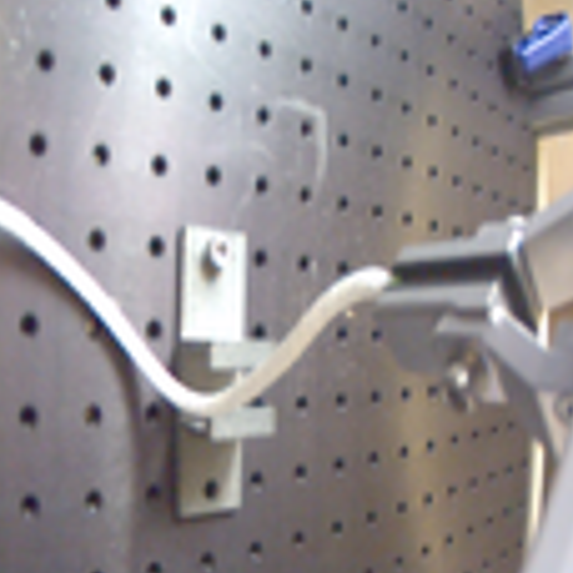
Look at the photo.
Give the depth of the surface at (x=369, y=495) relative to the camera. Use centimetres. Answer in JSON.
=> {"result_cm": 26.6}
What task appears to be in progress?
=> Routing a cable through a clip
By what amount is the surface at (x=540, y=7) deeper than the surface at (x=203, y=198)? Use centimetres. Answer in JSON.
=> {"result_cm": 36.8}
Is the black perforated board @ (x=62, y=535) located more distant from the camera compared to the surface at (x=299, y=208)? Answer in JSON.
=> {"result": false}
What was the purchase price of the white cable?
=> The price of the white cable cannot be determined from the photo.
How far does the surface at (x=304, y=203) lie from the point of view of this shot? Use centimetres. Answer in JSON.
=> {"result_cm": 24.4}
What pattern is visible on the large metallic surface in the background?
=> Rows of small dark holes
